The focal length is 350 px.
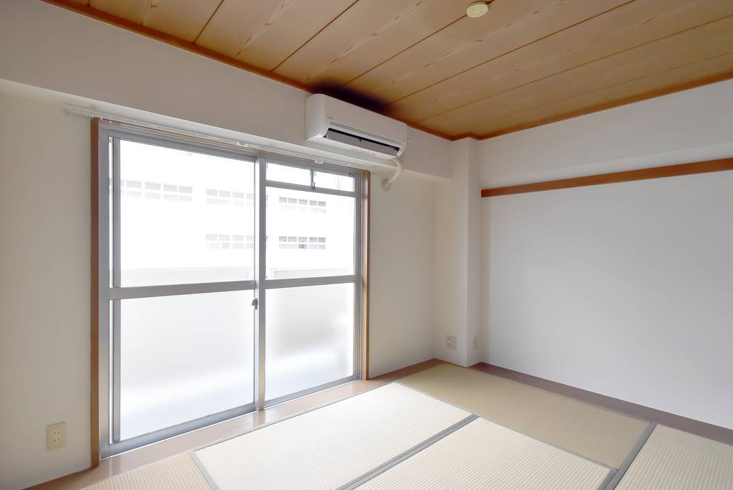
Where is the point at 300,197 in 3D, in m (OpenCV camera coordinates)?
(-0.54, -0.38, 2.85)

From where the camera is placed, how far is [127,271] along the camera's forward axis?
204 cm

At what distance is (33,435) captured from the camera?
169cm

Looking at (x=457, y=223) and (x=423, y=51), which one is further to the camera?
(x=457, y=223)

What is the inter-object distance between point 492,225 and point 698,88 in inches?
70.7

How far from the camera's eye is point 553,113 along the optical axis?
2950mm

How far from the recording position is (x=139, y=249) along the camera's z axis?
209 cm

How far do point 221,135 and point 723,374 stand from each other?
377cm

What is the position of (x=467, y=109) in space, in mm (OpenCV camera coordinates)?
(810, -1089, 2870)

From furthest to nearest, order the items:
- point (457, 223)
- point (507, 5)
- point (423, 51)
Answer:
1. point (457, 223)
2. point (423, 51)
3. point (507, 5)

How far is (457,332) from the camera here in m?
3.68

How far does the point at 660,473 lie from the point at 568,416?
0.67 metres

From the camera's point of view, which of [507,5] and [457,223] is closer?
[507,5]

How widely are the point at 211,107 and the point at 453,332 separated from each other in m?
3.03

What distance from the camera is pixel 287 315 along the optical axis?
9.08 ft

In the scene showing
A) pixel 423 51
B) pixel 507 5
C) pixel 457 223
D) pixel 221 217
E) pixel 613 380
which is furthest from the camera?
pixel 457 223

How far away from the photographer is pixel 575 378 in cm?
314

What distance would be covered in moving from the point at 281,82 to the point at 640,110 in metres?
2.62

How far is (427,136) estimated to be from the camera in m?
3.42

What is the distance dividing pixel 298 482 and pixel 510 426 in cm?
146

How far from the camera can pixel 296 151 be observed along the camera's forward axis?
103 inches

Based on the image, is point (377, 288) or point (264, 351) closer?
point (264, 351)

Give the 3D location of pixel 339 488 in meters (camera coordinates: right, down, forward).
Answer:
(-0.14, 1.22, 1.72)
